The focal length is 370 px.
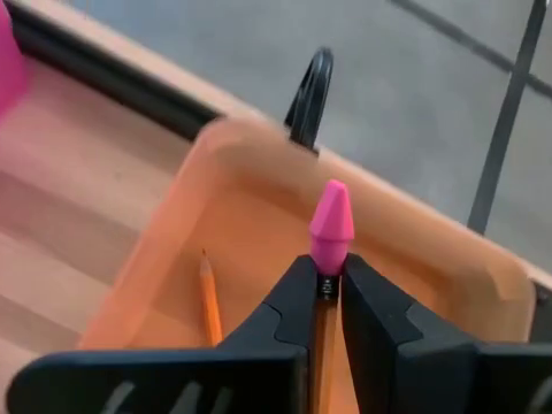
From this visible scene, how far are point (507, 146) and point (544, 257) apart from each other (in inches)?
18.14

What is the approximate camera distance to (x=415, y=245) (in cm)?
22.6

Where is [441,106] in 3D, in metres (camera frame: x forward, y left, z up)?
(1.455, -0.662, 0.403)

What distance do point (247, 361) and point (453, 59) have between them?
1.813 meters

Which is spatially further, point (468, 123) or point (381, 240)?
point (468, 123)

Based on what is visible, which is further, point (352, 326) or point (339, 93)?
point (339, 93)

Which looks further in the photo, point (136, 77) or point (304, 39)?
point (304, 39)

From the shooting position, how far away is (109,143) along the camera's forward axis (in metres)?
0.233

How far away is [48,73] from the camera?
9.33 inches

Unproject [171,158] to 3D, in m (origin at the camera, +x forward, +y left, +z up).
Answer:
(0.237, 0.065, 0.031)

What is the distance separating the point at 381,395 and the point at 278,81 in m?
1.335

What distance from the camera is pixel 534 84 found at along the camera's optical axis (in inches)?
63.80

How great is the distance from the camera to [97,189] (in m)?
0.224

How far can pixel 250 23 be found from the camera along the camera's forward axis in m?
1.360

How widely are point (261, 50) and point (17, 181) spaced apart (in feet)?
4.102

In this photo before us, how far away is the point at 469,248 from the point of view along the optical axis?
8.17 inches

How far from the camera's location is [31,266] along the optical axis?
0.678ft
